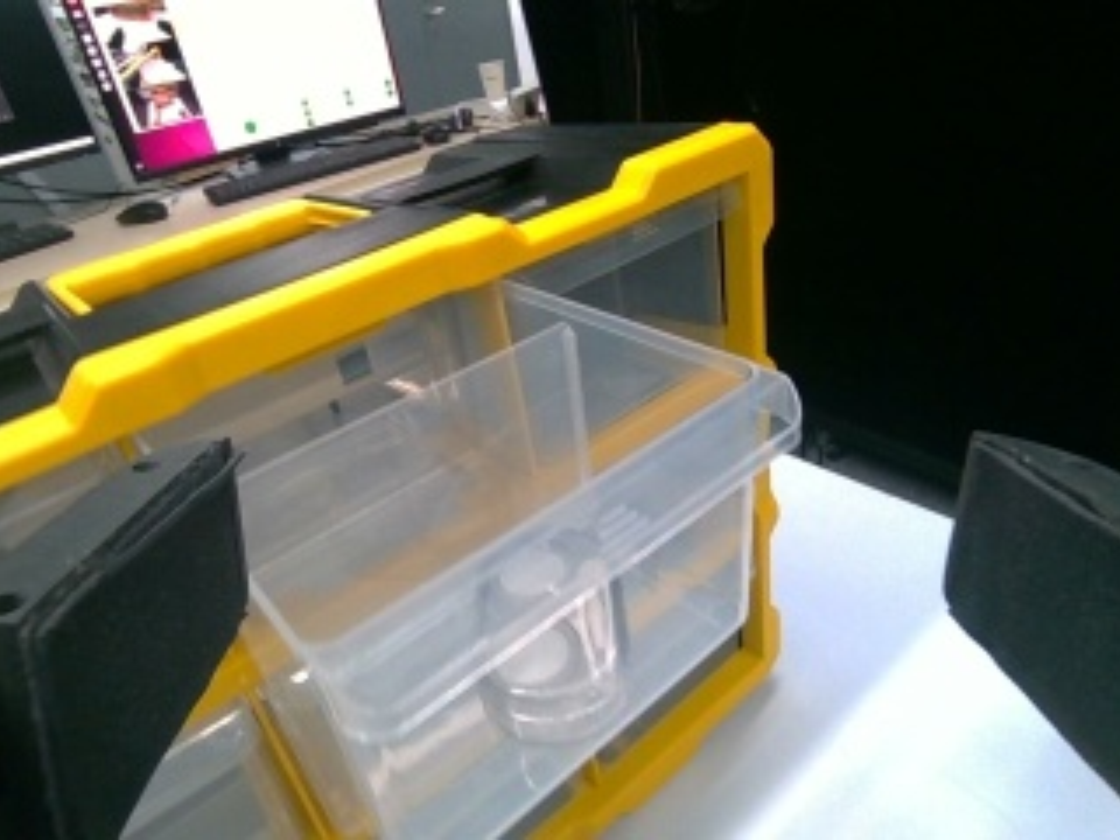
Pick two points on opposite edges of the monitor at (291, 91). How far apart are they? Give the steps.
Real size: about 60.1 cm
Edges: (99, 91), (397, 91)
Apparent size = 397 - 99 = 298 px
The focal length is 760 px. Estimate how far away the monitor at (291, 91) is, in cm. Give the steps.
Depth = focal length * real size / apparent size = 760 * 60.1 / 298 = 153.3 cm
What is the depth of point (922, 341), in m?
1.288
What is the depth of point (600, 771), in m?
0.380
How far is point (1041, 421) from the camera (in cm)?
121.2
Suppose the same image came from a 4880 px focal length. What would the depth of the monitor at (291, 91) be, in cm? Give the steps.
Depth = focal length * real size / apparent size = 4880 * 60.1 / 298 = 984.2 cm
